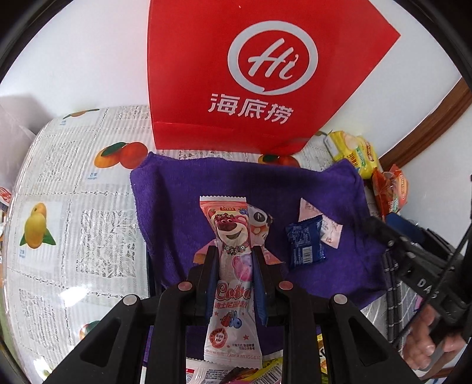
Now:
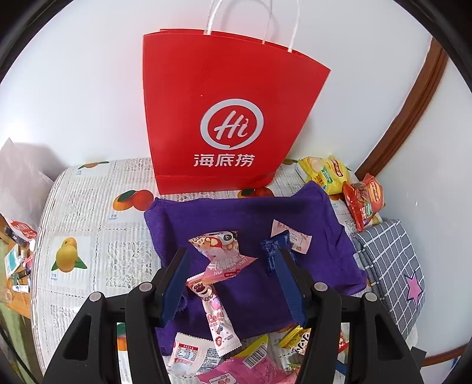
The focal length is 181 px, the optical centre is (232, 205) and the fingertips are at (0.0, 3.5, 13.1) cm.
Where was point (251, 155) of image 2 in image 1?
[289, 108]
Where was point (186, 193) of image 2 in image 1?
[192, 149]
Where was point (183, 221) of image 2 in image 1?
[184, 186]
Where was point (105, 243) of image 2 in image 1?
[78, 212]
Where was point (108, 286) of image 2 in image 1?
[79, 272]
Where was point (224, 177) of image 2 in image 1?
[247, 134]
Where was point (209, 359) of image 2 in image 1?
[207, 382]
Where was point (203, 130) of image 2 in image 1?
[232, 58]
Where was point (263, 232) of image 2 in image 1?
[288, 213]
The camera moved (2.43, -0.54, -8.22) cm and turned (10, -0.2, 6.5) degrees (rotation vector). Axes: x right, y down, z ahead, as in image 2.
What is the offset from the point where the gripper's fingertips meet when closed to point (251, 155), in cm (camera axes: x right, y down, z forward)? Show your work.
Match in image 1: (289, 108)
Lens distortion: too large to triangulate
Depth by eye ~ 27.8 cm
Right of the camera ~ 3.0 cm
Down from the camera ~ -7.9 cm
Offset = (right, down, depth) - fingertips = (3.0, -7.9, 27.8) - (0.0, 3.5, 13.1) = (3.0, -11.4, 14.7) cm
Would closing now pinch that exact spot? no
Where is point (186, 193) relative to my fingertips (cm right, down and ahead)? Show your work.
Match in image 1: (192, 149)
Lens distortion: small
Without the rotation = (192, 149) rotated by (-10, 0.2, -6.5) degrees = (190, 187)
Shift in y = 187 - 193 = -6 px, too small to triangulate
Depth by eye ~ 33.6 cm
Right of the camera ~ -8.7 cm
Down from the camera ~ -2.3 cm
Offset = (right, down, depth) - fingertips = (-8.7, -2.3, 33.6) - (0.0, 3.5, 13.1) = (-8.7, -5.8, 20.5) cm
Would closing now pinch that exact spot? no
